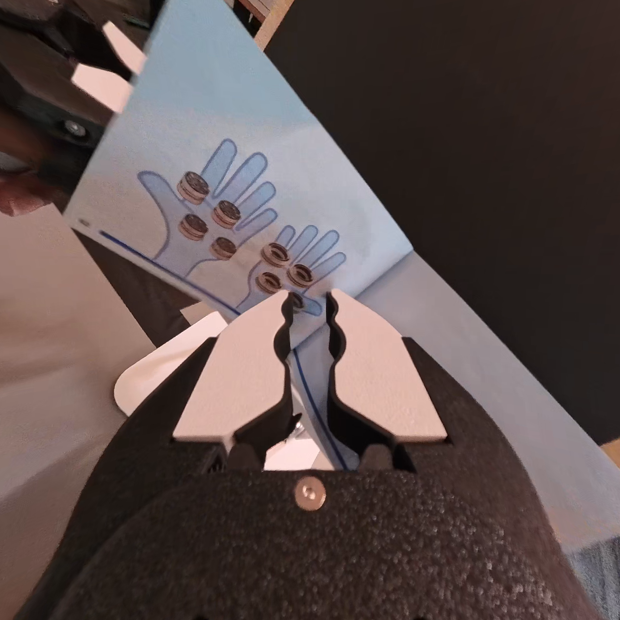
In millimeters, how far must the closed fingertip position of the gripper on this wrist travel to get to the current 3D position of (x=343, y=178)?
61

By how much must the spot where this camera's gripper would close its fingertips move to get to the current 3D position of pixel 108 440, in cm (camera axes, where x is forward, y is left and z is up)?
(9.8, 18.8, -13.0)

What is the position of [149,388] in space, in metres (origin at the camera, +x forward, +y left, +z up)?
(0.276, 0.170, -0.084)

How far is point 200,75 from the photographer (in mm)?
92

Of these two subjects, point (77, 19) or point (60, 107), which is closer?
point (60, 107)

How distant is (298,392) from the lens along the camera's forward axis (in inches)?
6.63

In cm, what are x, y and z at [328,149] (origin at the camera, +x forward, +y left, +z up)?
(11.9, -0.9, 7.3)

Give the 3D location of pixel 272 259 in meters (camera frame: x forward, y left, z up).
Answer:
(0.144, 0.021, 0.028)

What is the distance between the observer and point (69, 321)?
0.911ft

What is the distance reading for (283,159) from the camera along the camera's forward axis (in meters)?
0.11

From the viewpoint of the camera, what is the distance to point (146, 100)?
94 millimetres

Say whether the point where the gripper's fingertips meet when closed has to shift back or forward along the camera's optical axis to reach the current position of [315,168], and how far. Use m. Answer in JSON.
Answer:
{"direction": "back", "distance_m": 0.022}

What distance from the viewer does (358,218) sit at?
0.13 m

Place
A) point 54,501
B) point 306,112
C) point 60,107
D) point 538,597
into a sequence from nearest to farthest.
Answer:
point 538,597 → point 60,107 → point 306,112 → point 54,501

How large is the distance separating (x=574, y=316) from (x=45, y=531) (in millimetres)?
374

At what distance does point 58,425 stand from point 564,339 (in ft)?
1.22

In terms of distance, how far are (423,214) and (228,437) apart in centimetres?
13.6

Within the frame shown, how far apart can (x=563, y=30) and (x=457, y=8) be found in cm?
4.7

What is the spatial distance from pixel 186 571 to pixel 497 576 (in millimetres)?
48

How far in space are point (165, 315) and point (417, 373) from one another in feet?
1.09

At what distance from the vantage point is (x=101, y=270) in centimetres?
32.2

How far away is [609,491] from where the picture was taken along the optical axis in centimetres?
12.4

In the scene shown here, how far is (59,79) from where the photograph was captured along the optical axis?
0.284ft

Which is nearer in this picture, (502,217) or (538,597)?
(538,597)

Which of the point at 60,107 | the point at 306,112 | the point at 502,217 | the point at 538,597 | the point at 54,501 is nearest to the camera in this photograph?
the point at 538,597

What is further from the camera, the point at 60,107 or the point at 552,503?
the point at 552,503

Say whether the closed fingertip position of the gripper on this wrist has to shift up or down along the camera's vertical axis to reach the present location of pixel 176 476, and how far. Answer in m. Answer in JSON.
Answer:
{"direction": "down", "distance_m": 0.044}
